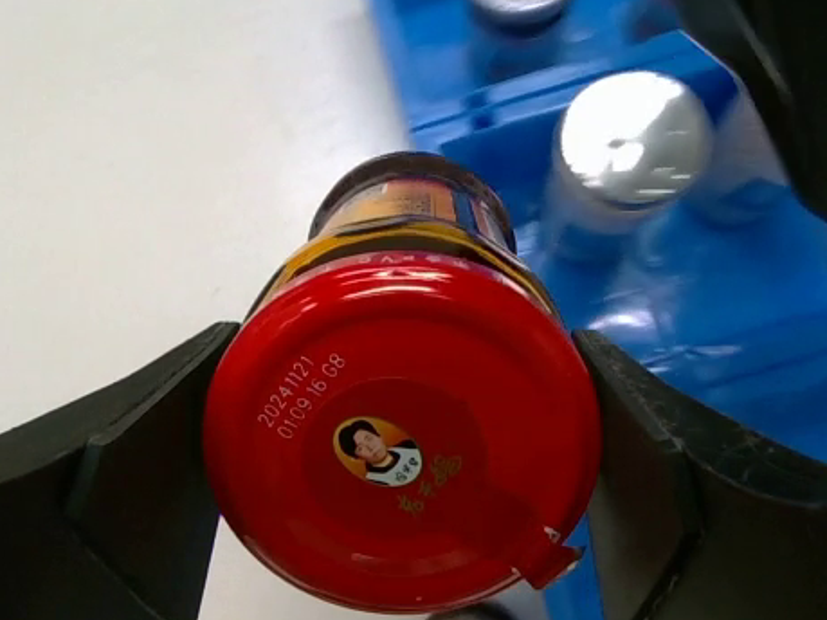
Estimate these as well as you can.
### Before I do anything, I need to know how wide the red-capped jar at (402, 428) is.
Approximately 2.4 in

